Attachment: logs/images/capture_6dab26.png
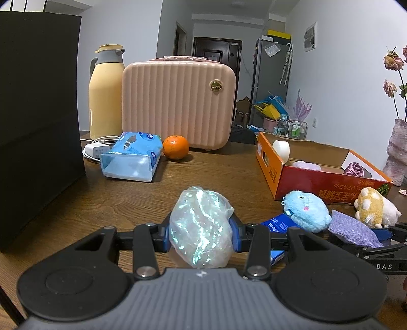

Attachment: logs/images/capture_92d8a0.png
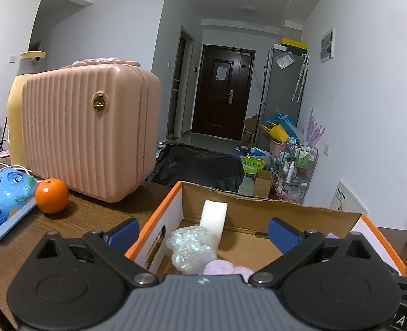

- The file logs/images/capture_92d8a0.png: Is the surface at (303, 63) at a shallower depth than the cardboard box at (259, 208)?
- No.
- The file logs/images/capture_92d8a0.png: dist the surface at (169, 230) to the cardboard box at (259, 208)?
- It comes to 14.1 centimeters.
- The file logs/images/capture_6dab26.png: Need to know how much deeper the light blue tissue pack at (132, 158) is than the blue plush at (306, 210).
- Roughly 8.5 centimeters.
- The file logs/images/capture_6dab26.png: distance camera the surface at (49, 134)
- The camera is 23.3 centimeters from the surface at (49, 134).
